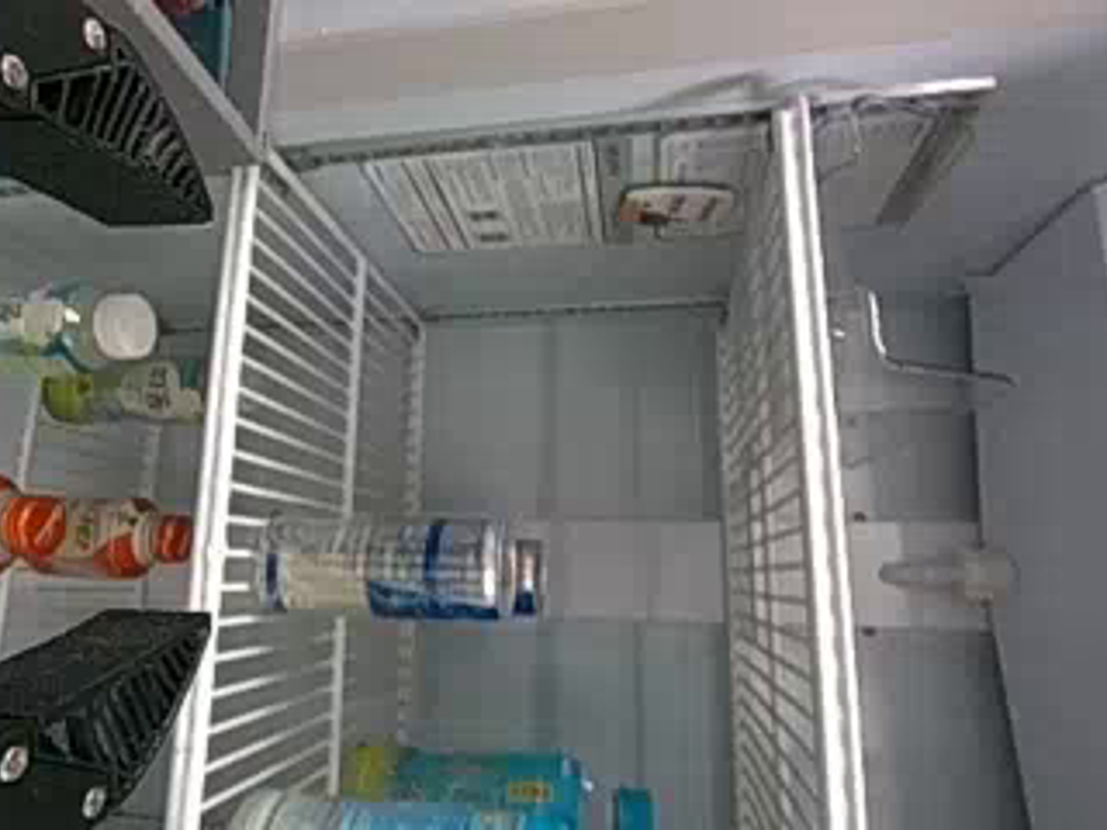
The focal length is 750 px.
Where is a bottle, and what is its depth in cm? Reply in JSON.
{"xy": [60, 330], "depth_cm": 45.2}
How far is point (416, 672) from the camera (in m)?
0.676
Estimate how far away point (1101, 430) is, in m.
0.442
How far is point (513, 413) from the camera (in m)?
0.705
